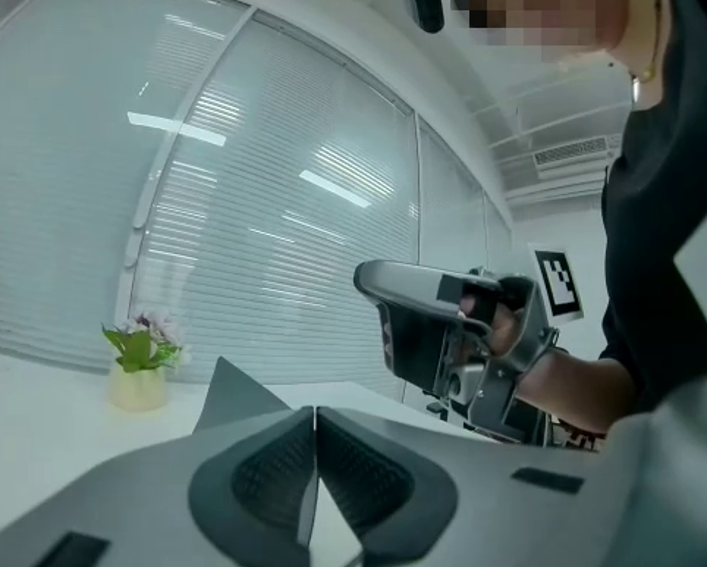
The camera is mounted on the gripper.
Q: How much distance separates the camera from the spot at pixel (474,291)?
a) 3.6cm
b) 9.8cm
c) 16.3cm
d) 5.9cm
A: c
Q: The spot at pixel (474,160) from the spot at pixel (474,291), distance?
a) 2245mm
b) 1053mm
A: a
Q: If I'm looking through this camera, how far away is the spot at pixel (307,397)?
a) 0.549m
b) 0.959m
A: a
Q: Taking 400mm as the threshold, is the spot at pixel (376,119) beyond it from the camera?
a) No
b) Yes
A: b
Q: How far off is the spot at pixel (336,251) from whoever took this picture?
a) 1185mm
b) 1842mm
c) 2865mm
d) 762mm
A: d
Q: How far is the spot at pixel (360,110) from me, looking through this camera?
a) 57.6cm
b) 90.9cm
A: b
